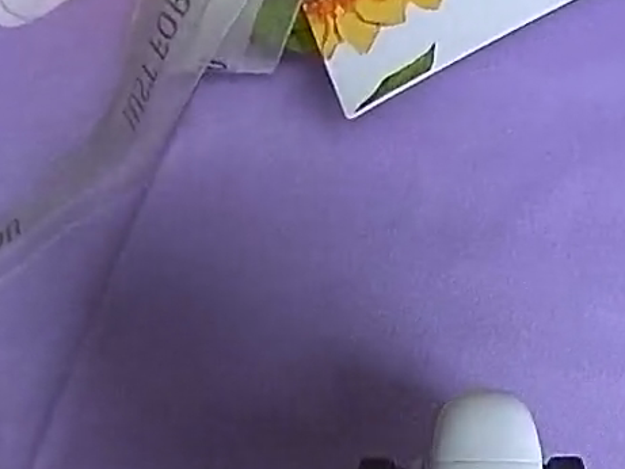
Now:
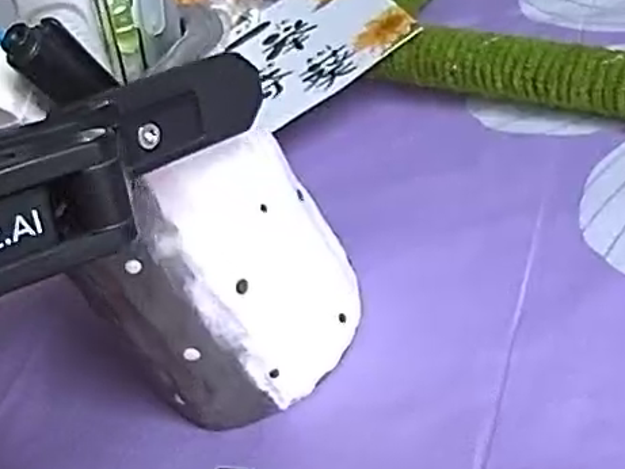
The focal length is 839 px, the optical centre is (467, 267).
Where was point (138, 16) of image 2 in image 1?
moved
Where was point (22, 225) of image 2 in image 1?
moved
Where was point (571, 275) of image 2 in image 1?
out of view
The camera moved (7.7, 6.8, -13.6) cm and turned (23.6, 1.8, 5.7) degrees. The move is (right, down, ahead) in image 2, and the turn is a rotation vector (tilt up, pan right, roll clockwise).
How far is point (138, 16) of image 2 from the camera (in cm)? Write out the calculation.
In image 1: it moved, so can't triangulate
Depth by eye ≈ 17.1 cm
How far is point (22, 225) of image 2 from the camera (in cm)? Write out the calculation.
In image 1: it moved, so can't triangulate
Depth by eye ≈ 11.4 cm
